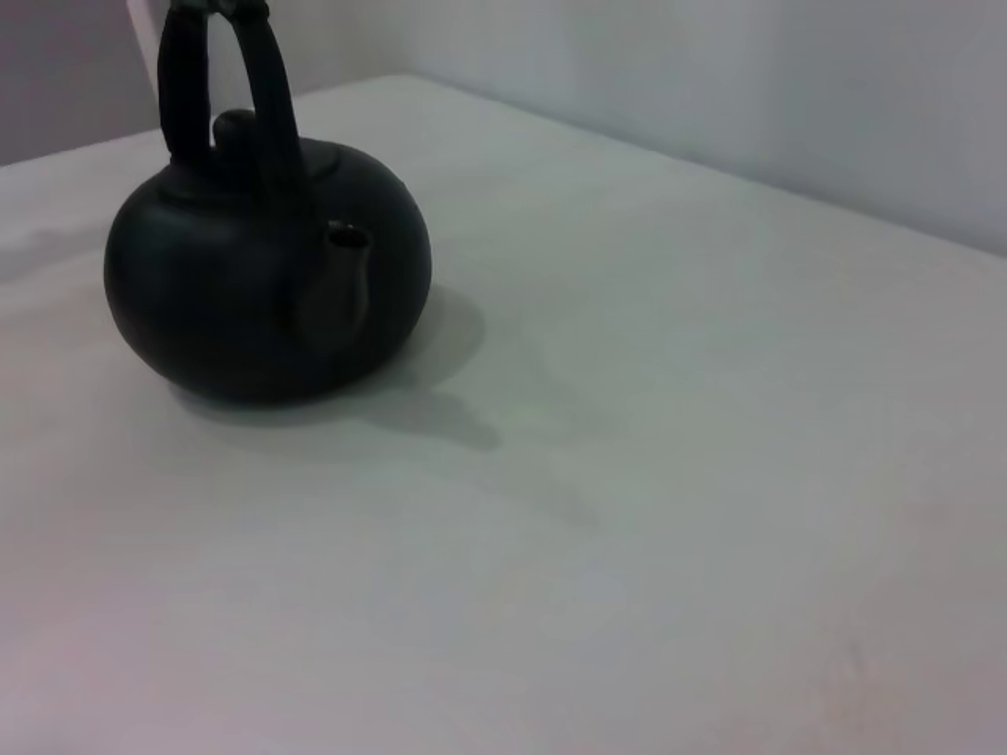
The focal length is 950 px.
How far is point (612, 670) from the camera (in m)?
0.26
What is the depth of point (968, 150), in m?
0.44
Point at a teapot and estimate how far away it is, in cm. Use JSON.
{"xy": [260, 290], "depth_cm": 34.3}
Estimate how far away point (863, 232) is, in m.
0.47
